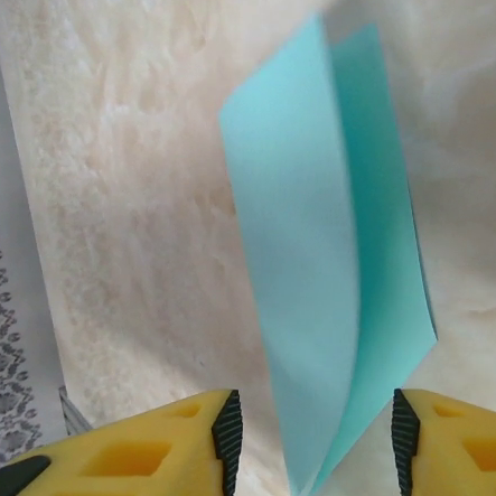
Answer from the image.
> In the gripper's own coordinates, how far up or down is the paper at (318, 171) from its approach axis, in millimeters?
Up: 28 mm.
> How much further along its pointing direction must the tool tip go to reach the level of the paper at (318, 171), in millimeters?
Approximately 82 mm.
